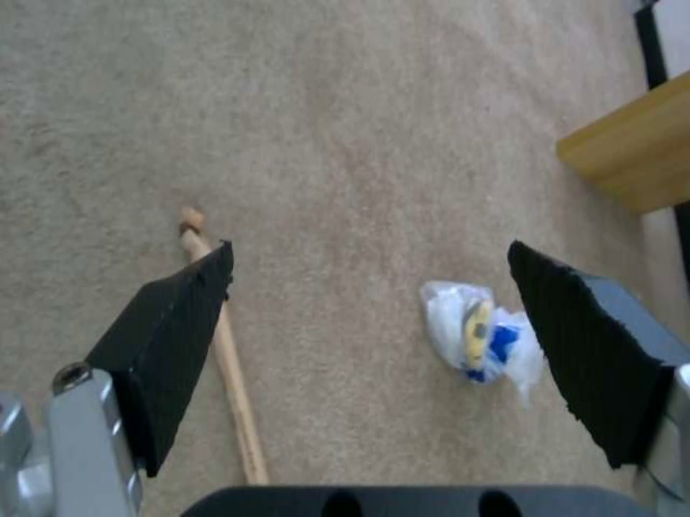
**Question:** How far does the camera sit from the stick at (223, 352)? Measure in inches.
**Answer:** Around 11.0 in.

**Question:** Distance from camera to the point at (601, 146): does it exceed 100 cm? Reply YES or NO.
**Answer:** NO.

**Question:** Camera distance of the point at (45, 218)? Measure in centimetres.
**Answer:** Around 24.3 cm.

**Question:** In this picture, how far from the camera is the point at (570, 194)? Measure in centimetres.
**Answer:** Around 68.3 cm.

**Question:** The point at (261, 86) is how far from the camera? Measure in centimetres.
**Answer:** Around 35.4 cm.

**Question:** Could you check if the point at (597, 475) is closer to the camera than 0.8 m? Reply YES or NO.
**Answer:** YES.

